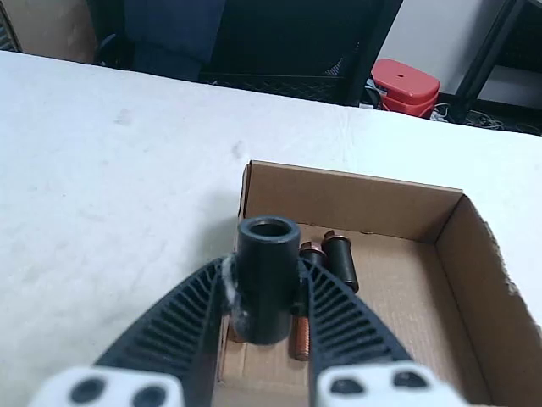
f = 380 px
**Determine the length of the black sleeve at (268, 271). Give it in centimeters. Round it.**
About 4cm, I think.

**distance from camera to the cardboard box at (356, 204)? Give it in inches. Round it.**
I'd say 11in.

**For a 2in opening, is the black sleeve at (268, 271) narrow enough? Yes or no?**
yes

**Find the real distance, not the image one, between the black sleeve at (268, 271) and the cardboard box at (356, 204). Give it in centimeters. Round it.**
Approximately 18cm.

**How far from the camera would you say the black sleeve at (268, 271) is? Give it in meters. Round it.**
Somewhere near 0.11m.

